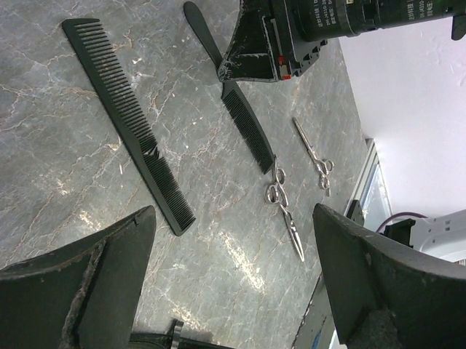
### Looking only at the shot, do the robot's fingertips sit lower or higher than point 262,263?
Higher.

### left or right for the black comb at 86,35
Left.

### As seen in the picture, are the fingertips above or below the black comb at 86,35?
Below.

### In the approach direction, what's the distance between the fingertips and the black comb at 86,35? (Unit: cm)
12 cm.

